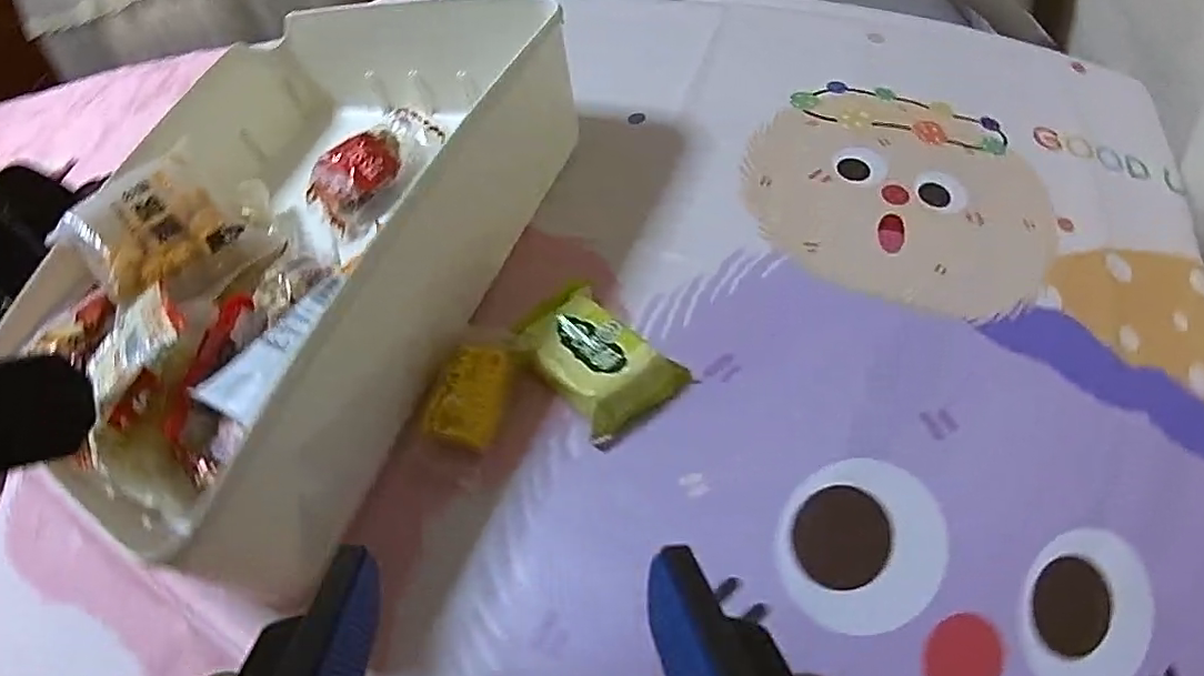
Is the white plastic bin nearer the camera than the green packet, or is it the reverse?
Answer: The green packet.
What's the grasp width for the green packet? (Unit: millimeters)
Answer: 40 millimeters.
